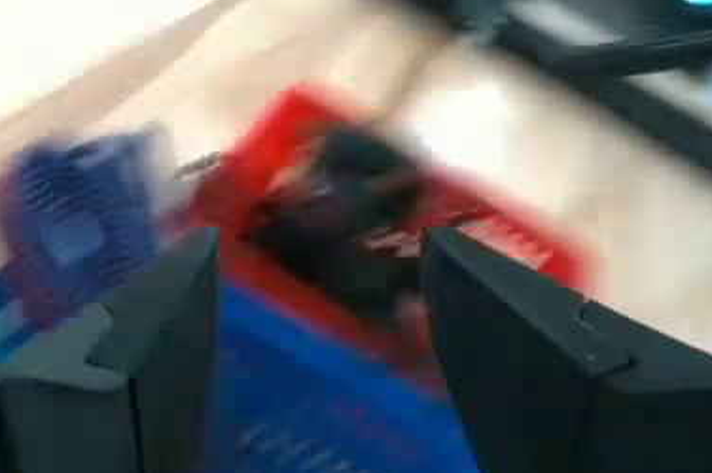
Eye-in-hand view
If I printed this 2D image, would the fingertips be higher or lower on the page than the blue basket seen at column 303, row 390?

The fingertips are higher in the 2D image.

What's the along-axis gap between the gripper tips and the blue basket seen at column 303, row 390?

Estimated 2.0 in.

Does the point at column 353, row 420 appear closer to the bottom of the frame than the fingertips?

Yes.

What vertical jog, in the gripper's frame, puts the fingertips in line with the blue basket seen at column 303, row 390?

Go 3.0 in down.

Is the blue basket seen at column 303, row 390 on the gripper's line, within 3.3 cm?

No.

